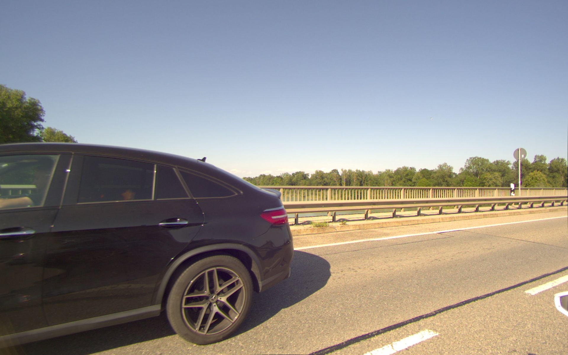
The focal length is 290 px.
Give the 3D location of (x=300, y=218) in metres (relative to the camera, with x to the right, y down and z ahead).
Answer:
(0.17, 0.42, 3.33)

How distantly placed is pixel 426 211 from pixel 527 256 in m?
5.48

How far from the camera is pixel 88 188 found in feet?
8.51

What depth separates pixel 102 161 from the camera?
93.2 inches

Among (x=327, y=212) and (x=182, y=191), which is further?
(x=327, y=212)

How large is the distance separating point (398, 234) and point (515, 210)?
957cm

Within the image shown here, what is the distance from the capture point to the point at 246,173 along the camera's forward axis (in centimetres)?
322

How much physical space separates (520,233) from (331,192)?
5372 millimetres

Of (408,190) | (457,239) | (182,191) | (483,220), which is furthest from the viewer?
(408,190)

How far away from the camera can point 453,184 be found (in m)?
13.8

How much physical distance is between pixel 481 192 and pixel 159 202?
55.7 feet

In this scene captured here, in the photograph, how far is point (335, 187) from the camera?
33.8 ft

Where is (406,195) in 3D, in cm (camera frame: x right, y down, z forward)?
(499, 62, 1211)

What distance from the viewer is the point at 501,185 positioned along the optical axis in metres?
16.3

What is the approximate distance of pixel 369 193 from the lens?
11118mm

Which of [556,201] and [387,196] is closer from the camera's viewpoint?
[387,196]

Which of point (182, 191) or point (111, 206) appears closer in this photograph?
point (111, 206)

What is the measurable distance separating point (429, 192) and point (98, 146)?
43.0 feet

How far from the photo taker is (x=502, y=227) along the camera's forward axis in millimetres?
8948

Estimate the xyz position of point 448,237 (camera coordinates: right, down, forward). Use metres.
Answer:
(4.07, 1.40, 7.31)

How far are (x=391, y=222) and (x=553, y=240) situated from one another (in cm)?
386

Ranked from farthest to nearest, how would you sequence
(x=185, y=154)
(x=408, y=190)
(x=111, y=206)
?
(x=408, y=190), (x=185, y=154), (x=111, y=206)

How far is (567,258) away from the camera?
218 inches
